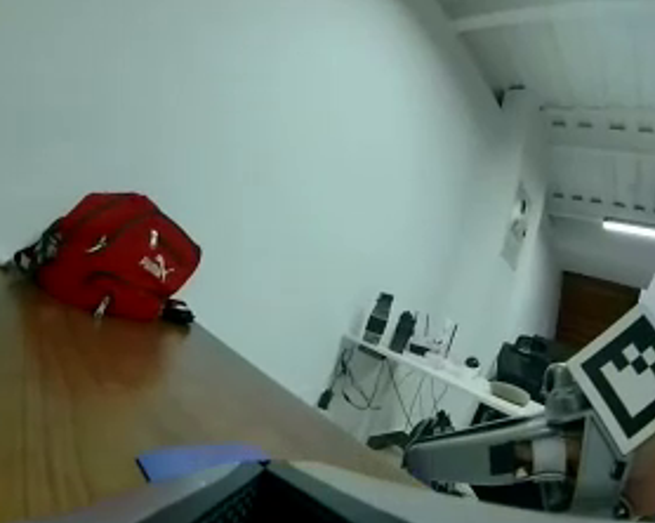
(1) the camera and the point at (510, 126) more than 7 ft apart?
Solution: yes
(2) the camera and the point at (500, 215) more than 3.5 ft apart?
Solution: yes
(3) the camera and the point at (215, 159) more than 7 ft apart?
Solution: no
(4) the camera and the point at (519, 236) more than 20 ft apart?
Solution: no
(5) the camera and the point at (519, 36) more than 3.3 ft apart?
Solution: yes
